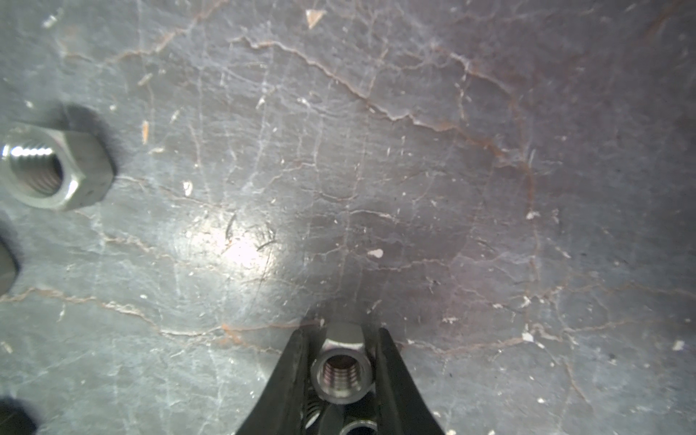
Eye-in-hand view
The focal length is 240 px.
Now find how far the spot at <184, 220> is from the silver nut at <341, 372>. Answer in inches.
Looks like 3.0 inches.
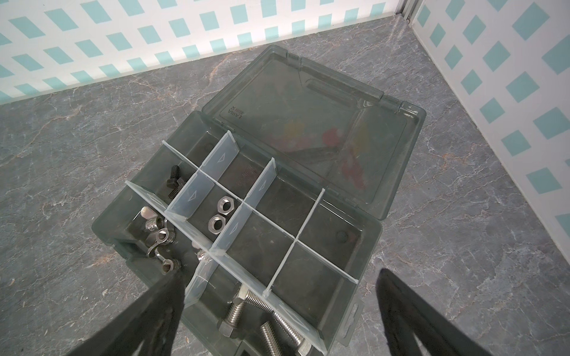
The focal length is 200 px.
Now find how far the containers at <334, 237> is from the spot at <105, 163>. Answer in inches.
Looks like 15.1 inches.
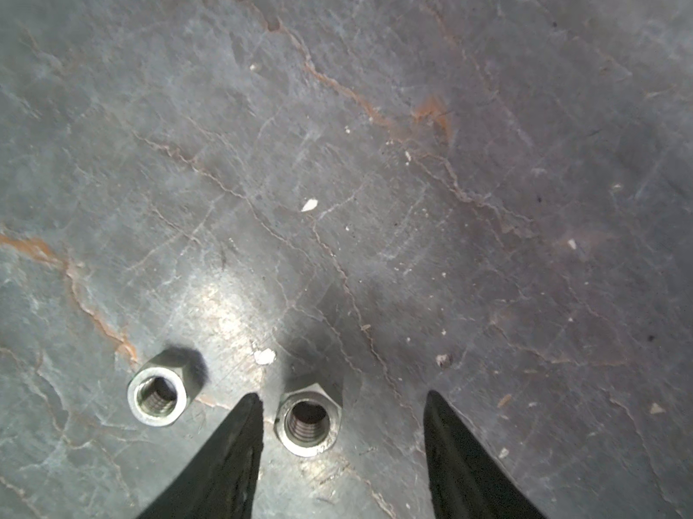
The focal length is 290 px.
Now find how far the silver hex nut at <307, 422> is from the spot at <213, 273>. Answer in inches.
Looks like 2.7 inches.
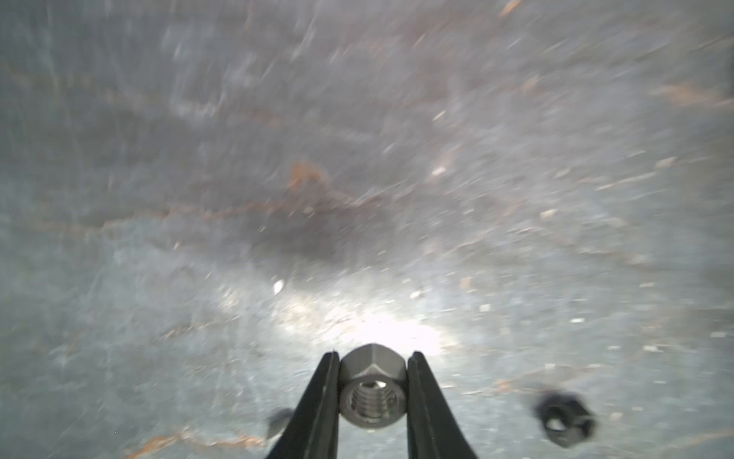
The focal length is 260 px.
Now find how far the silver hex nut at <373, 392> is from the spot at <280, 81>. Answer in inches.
Looks like 5.3 inches.
